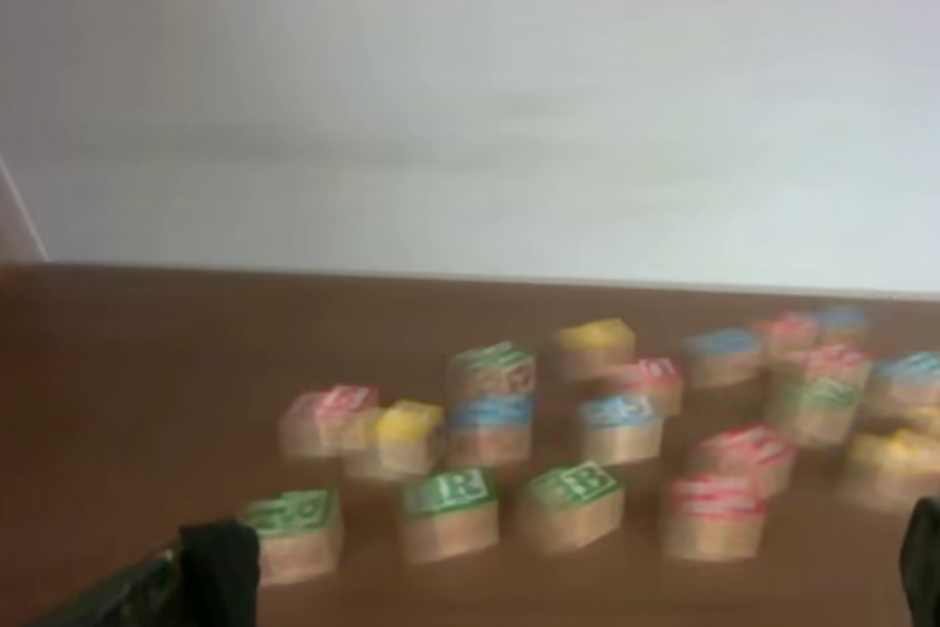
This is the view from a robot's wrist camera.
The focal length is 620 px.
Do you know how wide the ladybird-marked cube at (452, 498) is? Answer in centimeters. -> 5.3 centimeters.
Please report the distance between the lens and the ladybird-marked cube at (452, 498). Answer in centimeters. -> 32.1 centimeters.
